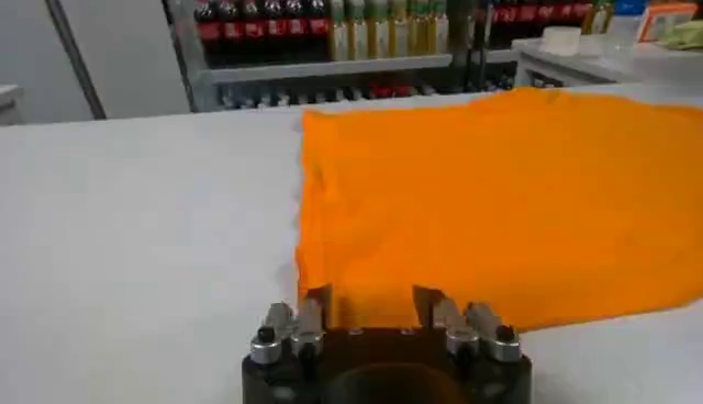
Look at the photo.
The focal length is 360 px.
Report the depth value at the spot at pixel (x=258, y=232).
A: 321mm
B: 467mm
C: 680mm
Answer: A
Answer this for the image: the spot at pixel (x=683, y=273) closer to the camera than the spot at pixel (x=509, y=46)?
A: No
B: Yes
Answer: B
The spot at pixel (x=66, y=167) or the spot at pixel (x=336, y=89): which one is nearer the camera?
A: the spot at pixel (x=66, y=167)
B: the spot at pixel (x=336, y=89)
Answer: A
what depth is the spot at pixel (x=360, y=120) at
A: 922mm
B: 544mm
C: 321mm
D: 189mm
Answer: B
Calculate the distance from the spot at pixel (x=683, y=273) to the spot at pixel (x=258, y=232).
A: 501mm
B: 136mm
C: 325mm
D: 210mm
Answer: C
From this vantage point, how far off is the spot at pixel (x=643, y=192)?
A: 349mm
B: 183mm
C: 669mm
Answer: A
